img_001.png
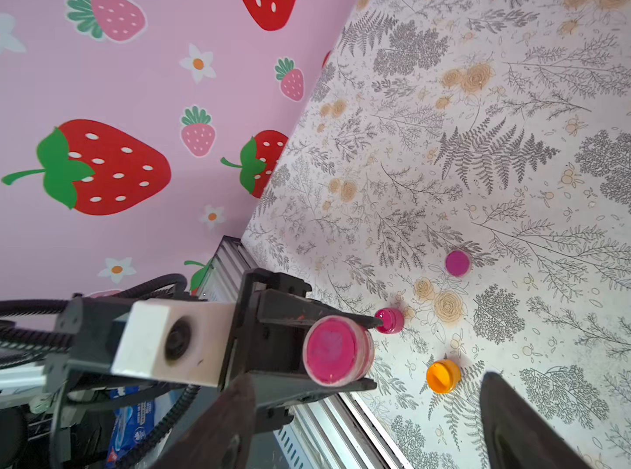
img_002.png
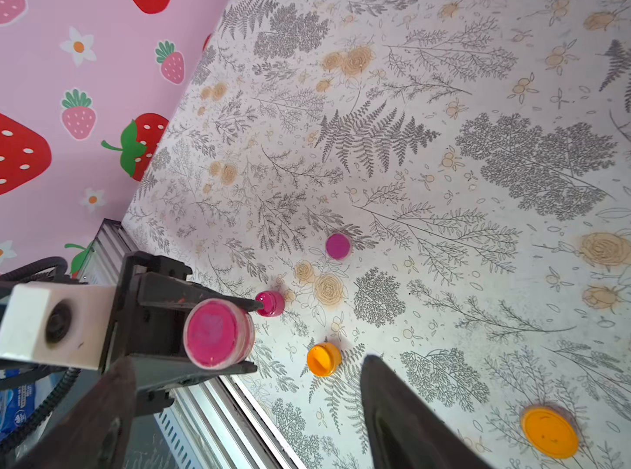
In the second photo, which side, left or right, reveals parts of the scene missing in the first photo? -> Right.
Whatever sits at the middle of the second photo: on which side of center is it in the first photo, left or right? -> Right.
